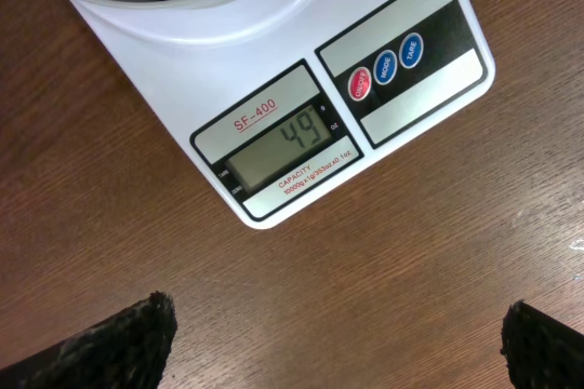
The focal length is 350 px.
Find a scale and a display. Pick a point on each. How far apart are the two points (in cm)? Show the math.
Scale: at (291, 86), depth ≈ 16.7 cm
Display: at (300, 134), depth ≈ 17.5 cm
Difference across the image ≈ 2.1 cm
Depth difference = 17.5 − 16.7 = 0.8 cm
Total distance = √(difference across the image² + depth difference²) = √(2.1² + 0.8²) = 2.2 cm
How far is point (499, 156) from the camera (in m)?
0.20
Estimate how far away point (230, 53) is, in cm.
15.9
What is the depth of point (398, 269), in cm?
21.6
